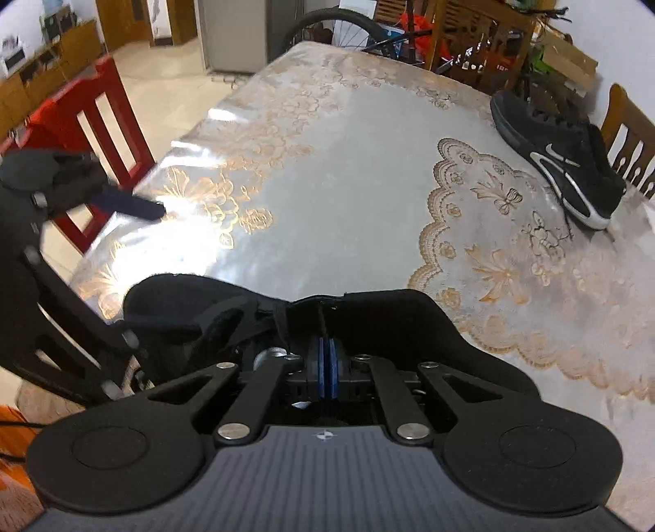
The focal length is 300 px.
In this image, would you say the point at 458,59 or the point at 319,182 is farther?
the point at 458,59

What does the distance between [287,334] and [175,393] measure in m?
0.09

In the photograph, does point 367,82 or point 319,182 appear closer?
point 319,182

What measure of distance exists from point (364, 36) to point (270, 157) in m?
1.47

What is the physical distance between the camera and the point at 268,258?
0.28 m

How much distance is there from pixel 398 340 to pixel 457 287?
171mm

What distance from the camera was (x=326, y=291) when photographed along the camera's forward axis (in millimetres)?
268

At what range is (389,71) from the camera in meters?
0.50

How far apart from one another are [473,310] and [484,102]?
0.46 m

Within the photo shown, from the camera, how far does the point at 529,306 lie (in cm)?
27.6

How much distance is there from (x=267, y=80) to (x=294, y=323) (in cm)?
45.8

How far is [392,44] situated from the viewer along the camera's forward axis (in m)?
1.15

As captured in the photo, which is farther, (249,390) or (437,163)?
(437,163)

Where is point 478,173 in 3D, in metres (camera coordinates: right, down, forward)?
(0.208, -0.129, 0.368)

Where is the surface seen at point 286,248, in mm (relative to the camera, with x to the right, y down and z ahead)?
(-37, -18, 286)

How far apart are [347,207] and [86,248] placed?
2.417 feet

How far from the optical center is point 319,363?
0.10m

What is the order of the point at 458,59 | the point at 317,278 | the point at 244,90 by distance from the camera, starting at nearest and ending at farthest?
the point at 317,278
the point at 244,90
the point at 458,59

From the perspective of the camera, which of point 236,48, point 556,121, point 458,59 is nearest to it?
point 556,121

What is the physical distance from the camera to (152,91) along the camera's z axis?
5.563 ft

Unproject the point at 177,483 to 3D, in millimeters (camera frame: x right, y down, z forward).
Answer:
(-25, 36, 37)

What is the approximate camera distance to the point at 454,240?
0.31m

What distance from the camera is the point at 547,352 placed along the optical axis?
0.822 feet
